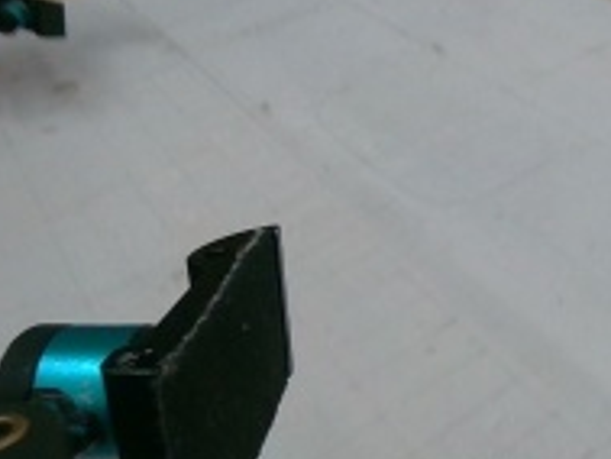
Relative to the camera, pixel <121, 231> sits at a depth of 37.9 centimetres.
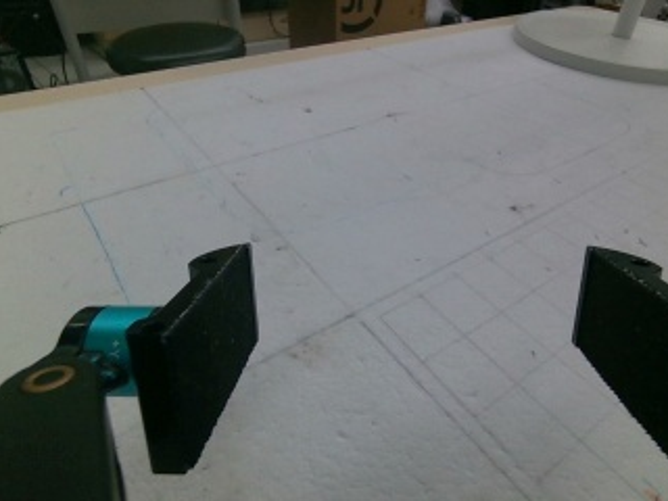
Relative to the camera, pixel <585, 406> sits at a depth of 13.5 centimetres.
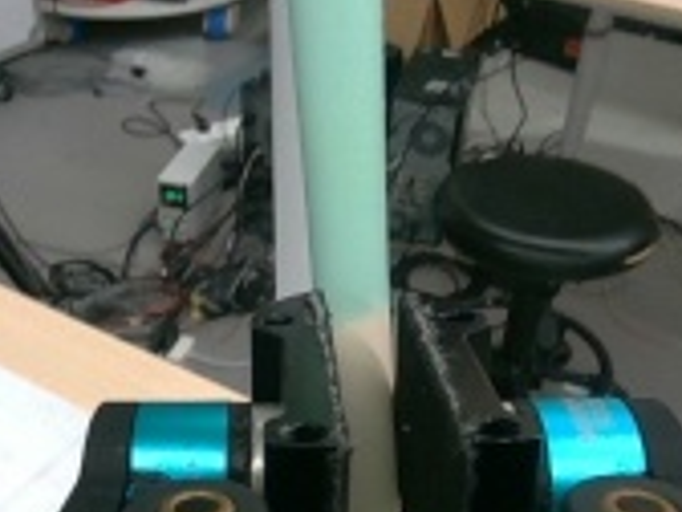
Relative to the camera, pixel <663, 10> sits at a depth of 150.5 centimetres.
